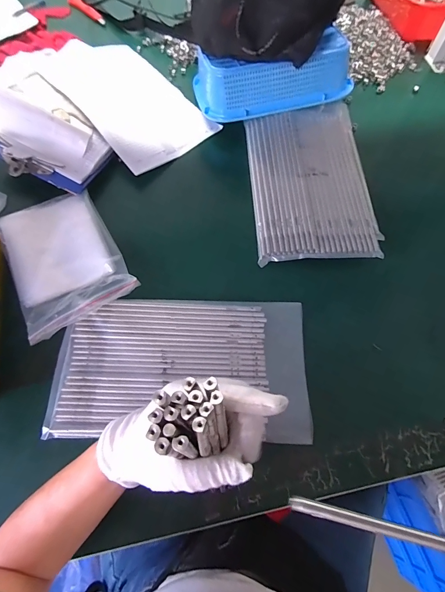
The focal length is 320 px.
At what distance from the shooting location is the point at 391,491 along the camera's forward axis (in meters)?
0.81

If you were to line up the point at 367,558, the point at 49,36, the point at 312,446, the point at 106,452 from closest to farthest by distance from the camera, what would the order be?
1. the point at 106,452
2. the point at 312,446
3. the point at 367,558
4. the point at 49,36

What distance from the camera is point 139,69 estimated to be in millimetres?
672

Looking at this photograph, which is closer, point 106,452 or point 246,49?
point 106,452

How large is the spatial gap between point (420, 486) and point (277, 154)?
80.2 cm

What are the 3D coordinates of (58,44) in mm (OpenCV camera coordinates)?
(-319, -487, 665)

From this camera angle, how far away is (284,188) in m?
0.53

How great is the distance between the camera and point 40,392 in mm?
399

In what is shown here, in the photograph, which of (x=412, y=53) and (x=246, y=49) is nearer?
(x=246, y=49)

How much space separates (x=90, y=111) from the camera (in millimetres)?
574

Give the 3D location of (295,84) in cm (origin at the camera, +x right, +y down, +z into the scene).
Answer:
(12.7, -36.2, 57.7)

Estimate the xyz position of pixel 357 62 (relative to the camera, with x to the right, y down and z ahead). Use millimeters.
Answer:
(279, -478, 692)

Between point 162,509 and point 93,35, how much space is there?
3.078ft

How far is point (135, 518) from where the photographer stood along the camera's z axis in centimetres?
35.2

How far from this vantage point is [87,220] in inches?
20.47

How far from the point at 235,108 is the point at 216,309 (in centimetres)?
37.2

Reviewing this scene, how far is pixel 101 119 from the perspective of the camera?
0.57 metres

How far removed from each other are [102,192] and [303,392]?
0.46m

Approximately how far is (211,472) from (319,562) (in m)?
0.37

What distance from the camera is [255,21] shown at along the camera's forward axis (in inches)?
19.80

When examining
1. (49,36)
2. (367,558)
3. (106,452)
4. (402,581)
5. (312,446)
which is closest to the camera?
(106,452)

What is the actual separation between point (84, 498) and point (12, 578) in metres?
0.10

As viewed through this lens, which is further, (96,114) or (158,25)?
(158,25)
